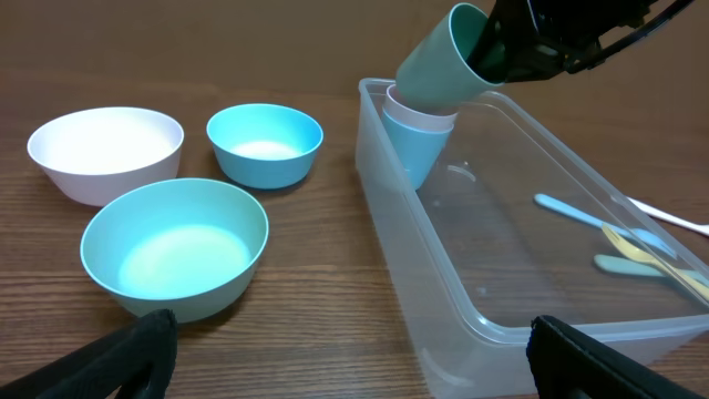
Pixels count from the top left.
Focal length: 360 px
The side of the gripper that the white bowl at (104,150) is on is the left.
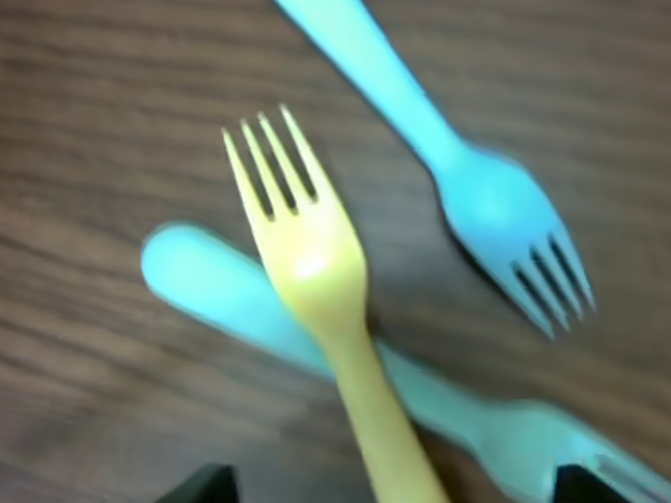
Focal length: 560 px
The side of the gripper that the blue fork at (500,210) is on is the right.
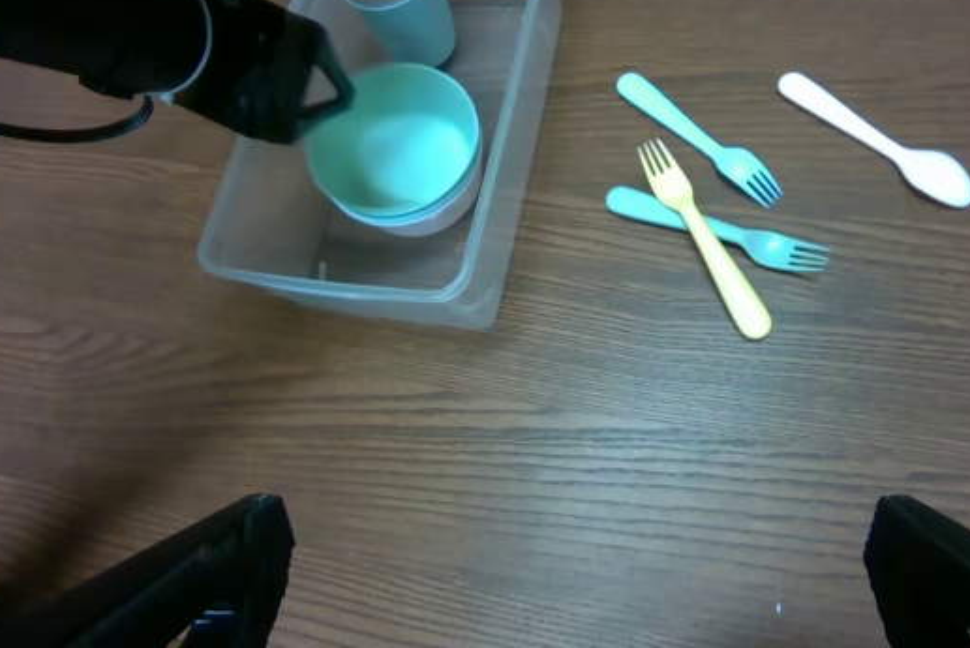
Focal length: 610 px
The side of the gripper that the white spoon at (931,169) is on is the right.
